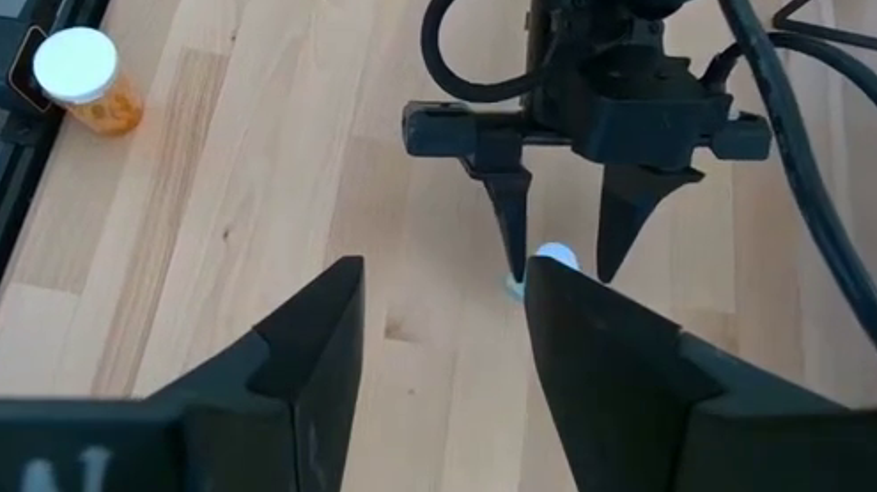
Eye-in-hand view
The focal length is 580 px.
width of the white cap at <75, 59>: 46 millimeters
